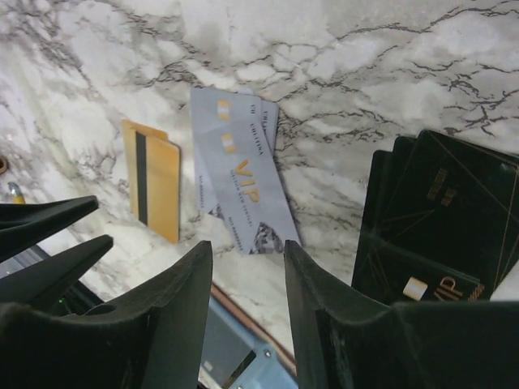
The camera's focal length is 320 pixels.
### To get the gold card seen at 152,157 centred in the shot as soon as possible, should the camera turn right or left?
left

### Which way would a fan aimed from the gold card seen at 152,157 at the black card seen at 451,214 push the air, left or right as seen by the camera?
right

### Between the black card seen at 451,214 and the image centre, which has the smaller pixel x-coordinate, the object or the centre?
the centre

### With focus locked on the black card seen at 451,214, does the gold card seen at 152,157 sit in front of the focus or behind the focus?
behind the focus

### Which wording, closer to or farther from, turns 'the gold card seen at 152,157 is ___ the lens than the black card seen at 451,214' into a correct statement?
farther from

